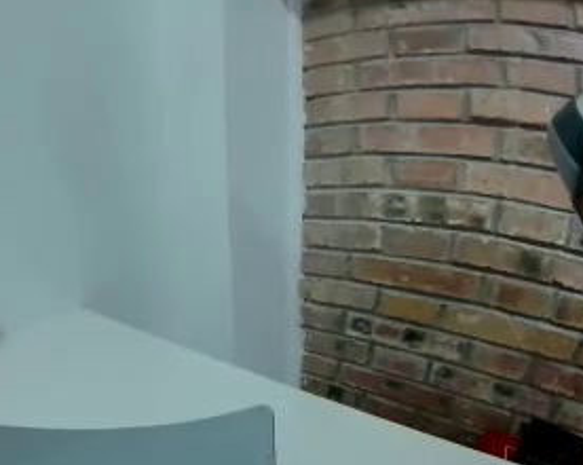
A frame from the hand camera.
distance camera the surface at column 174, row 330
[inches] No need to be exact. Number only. 22
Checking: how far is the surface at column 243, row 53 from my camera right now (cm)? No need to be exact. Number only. 52
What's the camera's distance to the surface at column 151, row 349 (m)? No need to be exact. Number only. 0.30
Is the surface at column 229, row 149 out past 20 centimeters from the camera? Yep
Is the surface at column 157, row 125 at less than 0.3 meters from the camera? Nope
